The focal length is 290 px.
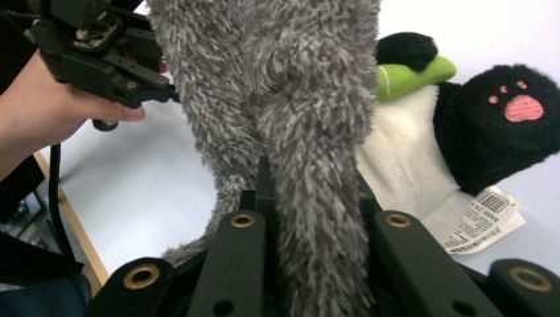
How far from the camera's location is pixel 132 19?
0.793 ft

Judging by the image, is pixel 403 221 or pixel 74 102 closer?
pixel 403 221

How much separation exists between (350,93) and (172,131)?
295 millimetres

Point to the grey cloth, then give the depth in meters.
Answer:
(297, 119), 0.076 meters

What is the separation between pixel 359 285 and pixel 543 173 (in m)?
0.205

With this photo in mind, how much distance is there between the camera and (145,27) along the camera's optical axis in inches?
9.72

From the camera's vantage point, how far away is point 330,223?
0.069m

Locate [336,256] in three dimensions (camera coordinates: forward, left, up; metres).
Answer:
(0.067, -0.013, -0.023)

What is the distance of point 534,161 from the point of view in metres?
0.128

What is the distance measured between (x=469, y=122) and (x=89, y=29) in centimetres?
25.4

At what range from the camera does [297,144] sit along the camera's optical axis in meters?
0.075

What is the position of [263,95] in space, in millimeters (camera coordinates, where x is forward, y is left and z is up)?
(86, 5, 19)

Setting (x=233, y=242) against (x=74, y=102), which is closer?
(x=233, y=242)

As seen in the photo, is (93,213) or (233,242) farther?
(93,213)

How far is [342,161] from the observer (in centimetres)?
7.3

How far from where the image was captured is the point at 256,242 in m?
0.066

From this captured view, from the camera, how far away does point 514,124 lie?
0.126 meters

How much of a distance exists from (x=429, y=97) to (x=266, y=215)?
123 millimetres
